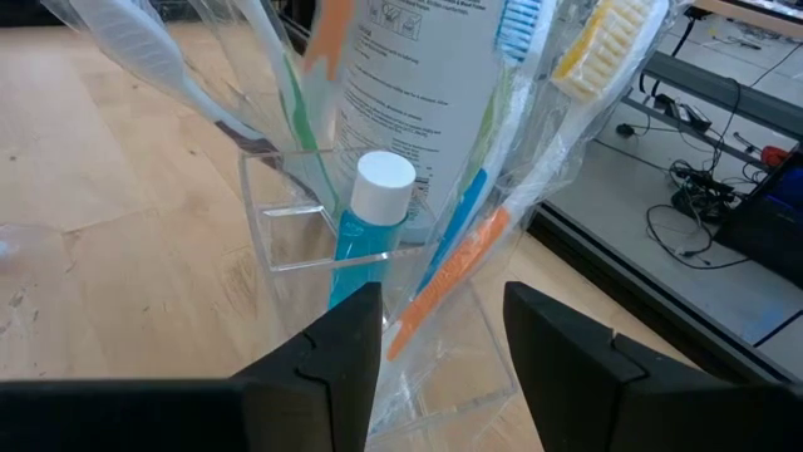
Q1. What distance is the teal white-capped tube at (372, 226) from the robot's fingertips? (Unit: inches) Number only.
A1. 2.2

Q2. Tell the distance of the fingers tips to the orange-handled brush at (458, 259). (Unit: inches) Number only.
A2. 1.1

